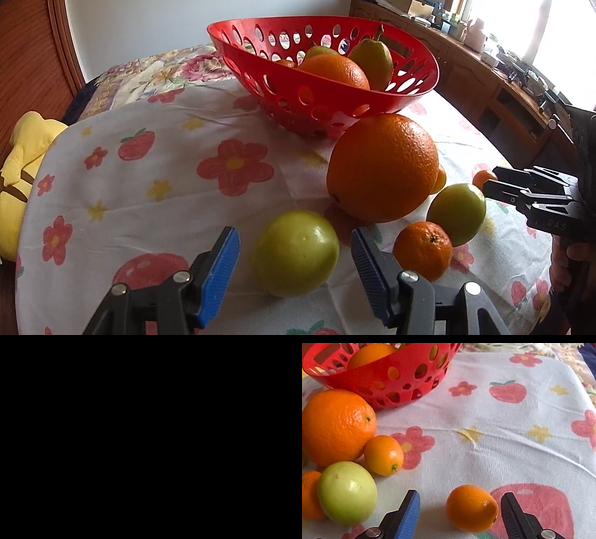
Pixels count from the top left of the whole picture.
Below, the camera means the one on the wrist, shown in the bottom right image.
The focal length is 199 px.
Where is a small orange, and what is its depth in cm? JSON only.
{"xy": [472, 509], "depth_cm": 12.1}
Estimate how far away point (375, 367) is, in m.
0.153
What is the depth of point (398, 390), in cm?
20.2
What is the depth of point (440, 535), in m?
0.136
